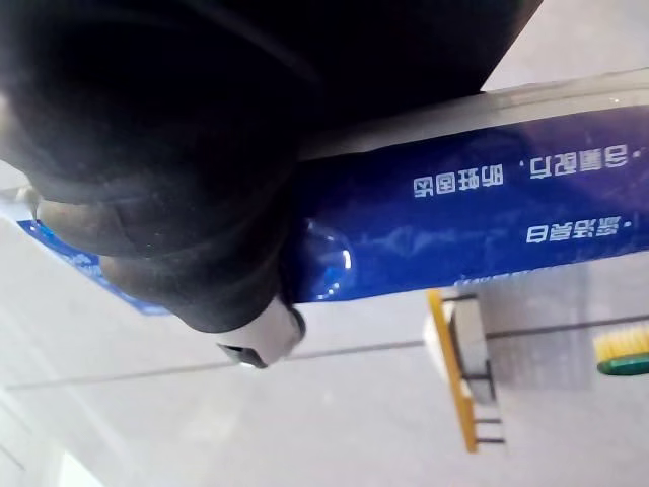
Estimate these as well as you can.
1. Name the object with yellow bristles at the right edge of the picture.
A brush with a green base
2. The blue tube at 477,217 closer than 5 centimetres to the lens?
Nope.
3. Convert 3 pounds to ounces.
48 ounces
4. Looking at this photo, what's the depth of the surface at 382,218? Roughly is fine. Say it as you would aloud.
Eight centimetres.
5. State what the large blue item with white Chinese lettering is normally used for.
It is toothpaste, used for cleaning teeth.
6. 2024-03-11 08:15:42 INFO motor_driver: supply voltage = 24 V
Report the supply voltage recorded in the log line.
24 V
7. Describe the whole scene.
A dark gripper is in front of a blue toothpaste tube with white Chinese lettering, which appears upside down. Below it on a pale surface with dark seam lines are a yellow-edged object with dark prongs and a brush with yellow bristles and a green base.
8. Need depth of the surface at 509,230 from the camera. Roughly is fine. Say it as you would aloud.
Eight centimetres.
